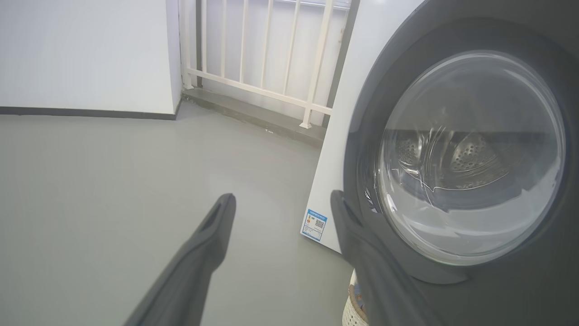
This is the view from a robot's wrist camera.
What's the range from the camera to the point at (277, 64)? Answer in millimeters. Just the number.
1515
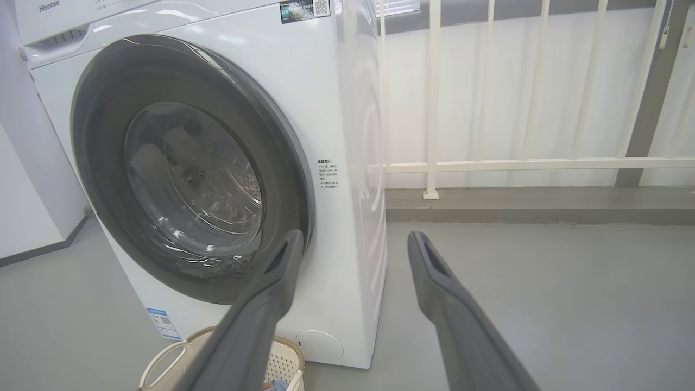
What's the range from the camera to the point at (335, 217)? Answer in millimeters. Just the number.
448
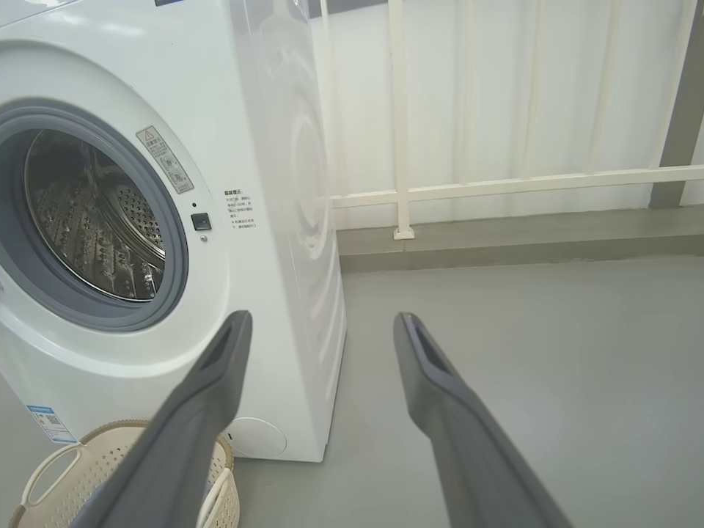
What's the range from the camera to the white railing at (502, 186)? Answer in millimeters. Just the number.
1316
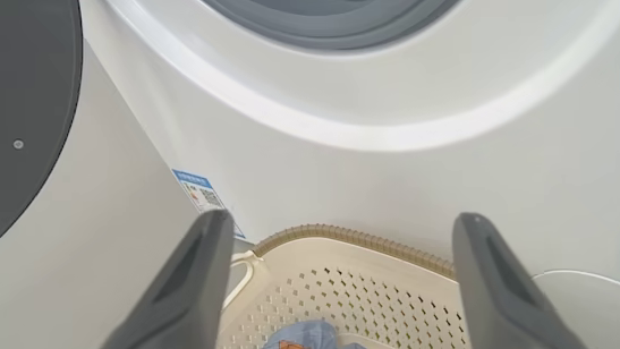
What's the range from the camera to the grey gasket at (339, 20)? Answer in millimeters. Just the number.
396
